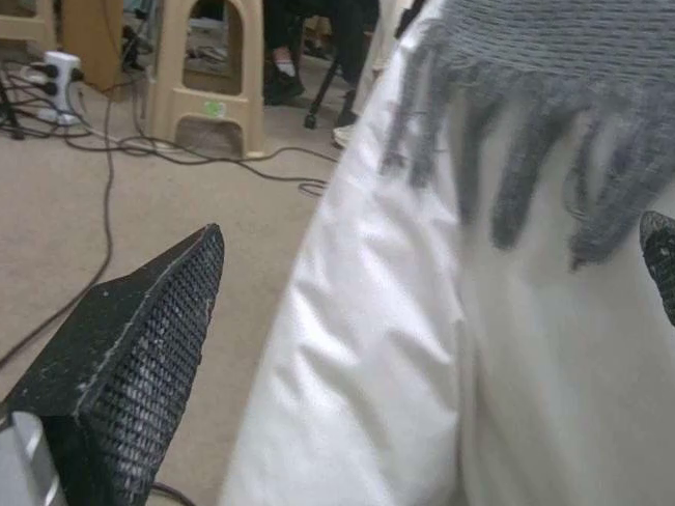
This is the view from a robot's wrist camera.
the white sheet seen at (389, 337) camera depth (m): 0.359
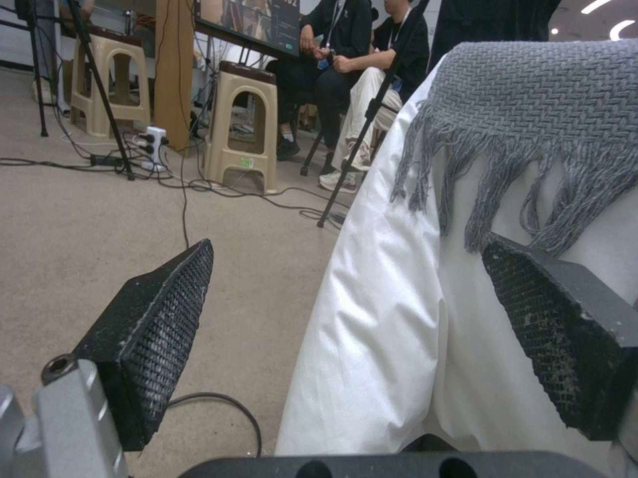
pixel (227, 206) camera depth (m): 1.491
